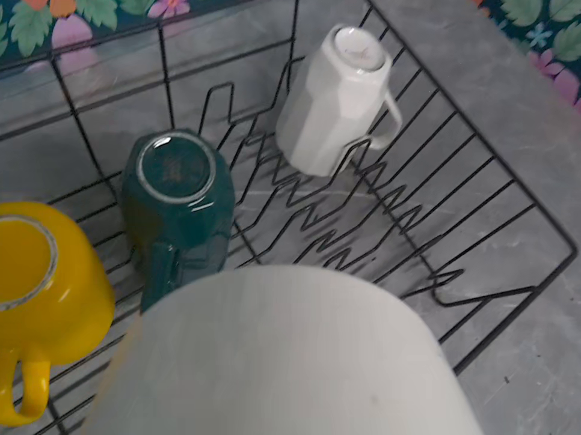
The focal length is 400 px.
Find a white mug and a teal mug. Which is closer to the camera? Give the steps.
White mug: pixel (337, 98), depth ~ 32.7 cm
Teal mug: pixel (176, 176), depth ~ 24.6 cm
Comparison: 24.6 < 32.7
Closer to the camera: teal mug
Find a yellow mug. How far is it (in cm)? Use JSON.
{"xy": [20, 286], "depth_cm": 21.9}
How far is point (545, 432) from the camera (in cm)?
39.3
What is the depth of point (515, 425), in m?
0.388
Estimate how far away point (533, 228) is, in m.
0.487
